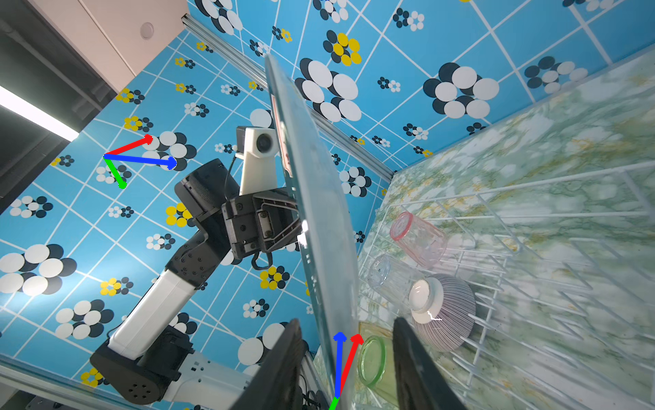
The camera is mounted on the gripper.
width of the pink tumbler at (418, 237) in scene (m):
0.075
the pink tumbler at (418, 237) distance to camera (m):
0.446
